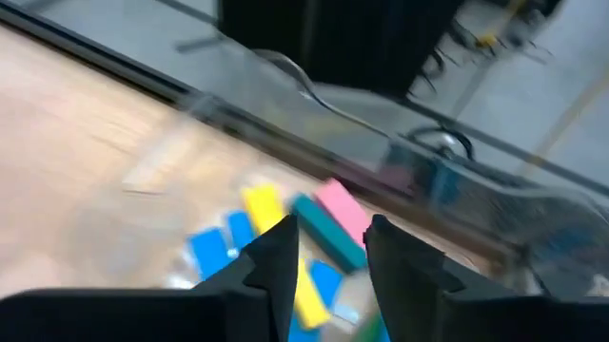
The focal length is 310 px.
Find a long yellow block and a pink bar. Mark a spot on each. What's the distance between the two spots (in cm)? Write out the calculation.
Long yellow block: pixel (261, 196), depth ≈ 24.6 cm
Pink bar: pixel (333, 196), depth ≈ 25.6 cm
Gap across the image ≈ 5.8 cm
Depth gap = 25.6 − 24.6 = 1.0 cm
Straight-line distance = √(gap across the image² + depth gap²) = √(5.8² + 1.0²) = 5.9 cm
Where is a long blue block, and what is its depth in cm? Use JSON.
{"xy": [326, 278], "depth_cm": 22.0}
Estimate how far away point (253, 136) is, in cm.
28.5
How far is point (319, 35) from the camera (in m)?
1.283
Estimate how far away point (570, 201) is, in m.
0.197
